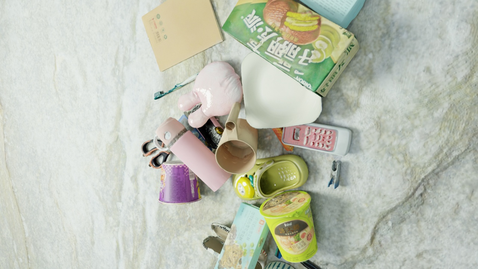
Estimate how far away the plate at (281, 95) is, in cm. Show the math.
Edges: (243, 97), (321, 97)
Actual size ≈ 15.9 cm
Size in pixels = 321 − 243 = 78 px
Focal length ≈ 340 px
Distance from the camera = focal length × actual size / size in pixels = 340 × 15.9 / 78 = 69.3 cm
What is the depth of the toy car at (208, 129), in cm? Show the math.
Edges: (193, 107), (217, 146)
Actual size ≈ 11.0 cm
Size in pixels = √((217 − 193)² + (146 − 107)²) = 46 px
Distance from the camera = focal length × actual size / size in pixels = 340 × 11.0 / 46 = 81.3 cm
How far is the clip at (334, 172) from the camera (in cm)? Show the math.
Edges: (339, 160), (334, 188)
Actual size ≈ 5.7 cm
Size in pixels = √((339 − 334)² + (188 − 160)²) = 28 px
Distance from the camera = focal length × actual size / size in pixels = 340 × 5.7 / 28 = 69.2 cm
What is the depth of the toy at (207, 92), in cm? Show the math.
Edges: (188, 121), (238, 75)
Actual size ≈ 15.5 cm
Size in pixels = √((238 − 188)² + (121 − 75)²) = 68 px
Distance from the camera = focal length × actual size / size in pixels = 340 × 15.5 / 68 = 77.5 cm
